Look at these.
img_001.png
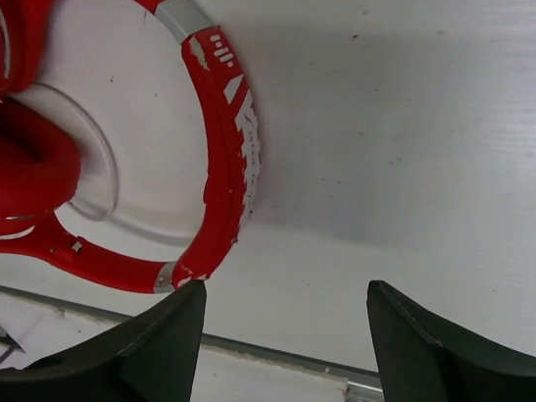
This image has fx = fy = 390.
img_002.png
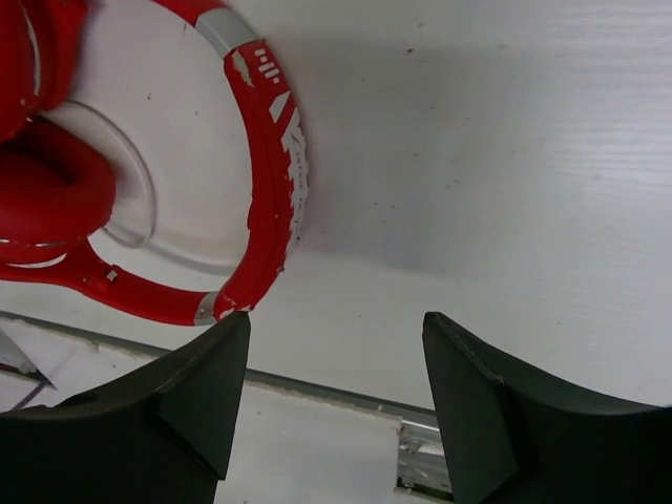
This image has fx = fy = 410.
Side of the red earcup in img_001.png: left.
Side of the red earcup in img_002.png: left.
